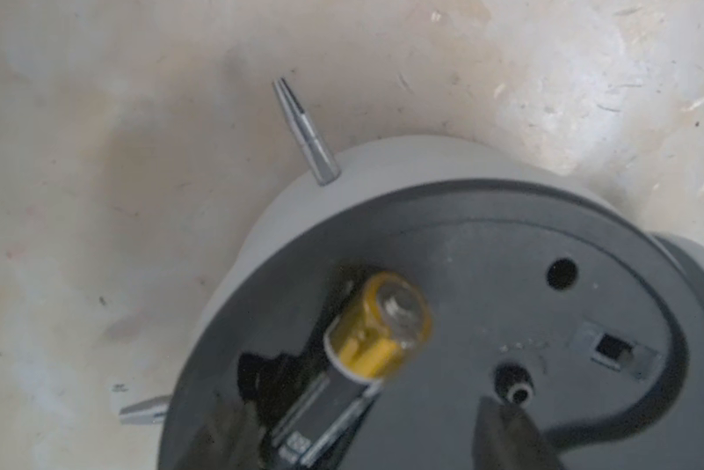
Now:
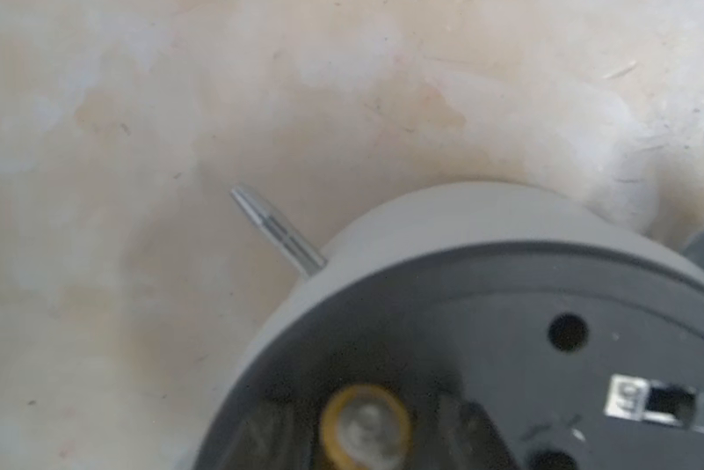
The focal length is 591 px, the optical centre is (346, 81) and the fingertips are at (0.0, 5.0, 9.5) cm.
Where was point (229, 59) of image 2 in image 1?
out of view
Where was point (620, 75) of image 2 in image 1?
[625, 13]
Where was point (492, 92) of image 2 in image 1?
out of view
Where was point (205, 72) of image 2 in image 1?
out of view
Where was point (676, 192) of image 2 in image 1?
[640, 128]
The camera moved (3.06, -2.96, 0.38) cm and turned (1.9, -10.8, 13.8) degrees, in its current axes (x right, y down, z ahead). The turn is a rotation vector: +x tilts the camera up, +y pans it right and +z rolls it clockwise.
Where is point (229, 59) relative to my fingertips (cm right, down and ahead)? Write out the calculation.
Same point in image 1: out of view, so can't triangulate
Depth by eye ≈ 13.2 cm
Right of the camera = (x - centre x) · depth / focal length = (229 - 346) · 13.2 / 591 = -2.6 cm
Down from the camera = (y - centre y) · depth / focal length = (59 - 81) · 13.2 / 591 = -0.5 cm
From the fingertips = (right, down, depth) - fingertips = (-2.6, -0.5, 13.2) - (0.0, 5.0, 9.5) = (-2.6, -5.5, 3.7) cm
Is that point where the fingertips would close? no
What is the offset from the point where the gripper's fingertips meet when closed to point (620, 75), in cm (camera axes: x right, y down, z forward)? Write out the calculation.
Same point in image 1: (625, 13)
Lens distortion: small
With the camera's turn undone = (625, 13) rotated by (-1.9, 10.8, -13.8) degrees = (747, -60)
Parallax in y = -60 - 75 = -135 px
Pixels from centre = -60 - 81 = -141 px
Depth = (focal length · move down - pixels from centre · move ahead) / parallax = (591 · (-2.96) - (-141) · 0.38) / (-135) = (-1749.36 - (-53.58)) / (-135) = -1695.78 / (-135) = 12.6 cm
Right of the camera = (x - centre x) · depth / focal length = (620 - 346) · 12.6 / 591 = 5.8 cm
Down from the camera = (y - centre y) · depth / focal length = (75 - 81) · 12.6 / 591 = -0.1 cm
From the fingertips = (right, down, depth) - fingertips = (5.8, -0.1, 12.6) - (0.0, 5.0, 9.5) = (5.8, -5.1, 3.1) cm
Is that point where the fingertips would close? no
